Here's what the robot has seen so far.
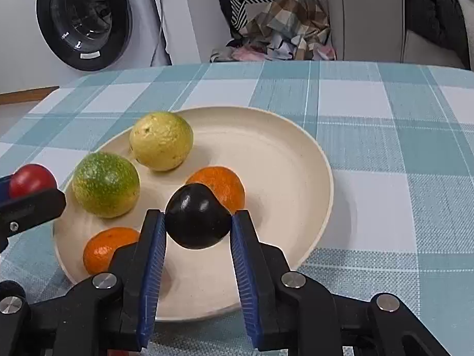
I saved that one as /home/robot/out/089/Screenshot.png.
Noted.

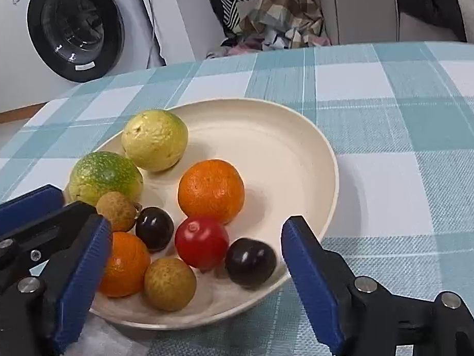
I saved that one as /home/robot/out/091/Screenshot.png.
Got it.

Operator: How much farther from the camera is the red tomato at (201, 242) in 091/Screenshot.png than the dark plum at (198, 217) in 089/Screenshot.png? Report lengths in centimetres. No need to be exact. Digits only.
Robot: 4
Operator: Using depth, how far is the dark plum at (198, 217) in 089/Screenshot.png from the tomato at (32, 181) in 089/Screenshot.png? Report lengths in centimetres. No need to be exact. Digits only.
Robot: 11
